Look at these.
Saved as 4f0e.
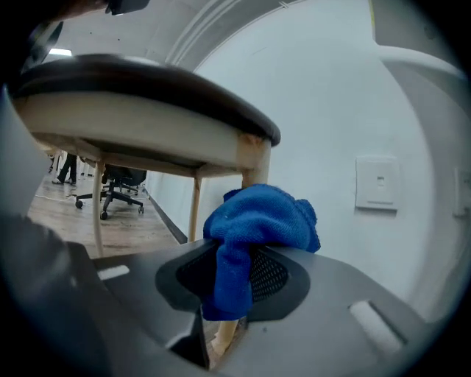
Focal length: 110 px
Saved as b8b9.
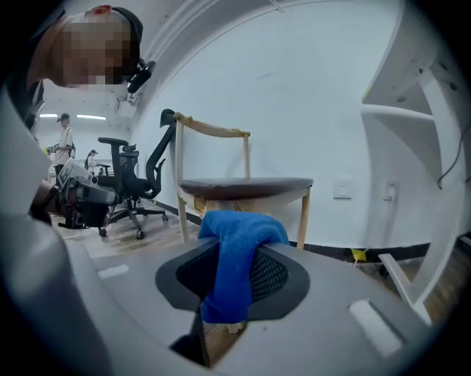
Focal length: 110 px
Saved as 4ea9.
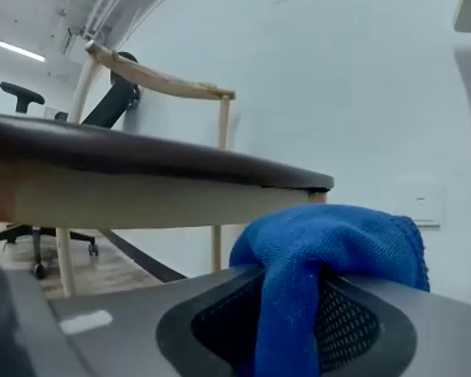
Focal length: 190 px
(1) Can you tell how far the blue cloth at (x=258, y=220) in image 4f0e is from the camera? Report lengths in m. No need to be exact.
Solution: About 0.08 m.
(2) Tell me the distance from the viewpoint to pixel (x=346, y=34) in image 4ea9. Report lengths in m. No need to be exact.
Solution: About 0.34 m.
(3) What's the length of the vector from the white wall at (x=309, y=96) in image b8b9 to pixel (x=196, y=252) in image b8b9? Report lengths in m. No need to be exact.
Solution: About 0.73 m.
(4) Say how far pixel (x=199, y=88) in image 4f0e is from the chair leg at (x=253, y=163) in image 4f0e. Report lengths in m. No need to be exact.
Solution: About 0.08 m.
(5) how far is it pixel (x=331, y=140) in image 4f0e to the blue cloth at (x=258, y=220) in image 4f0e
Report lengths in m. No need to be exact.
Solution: About 0.22 m.
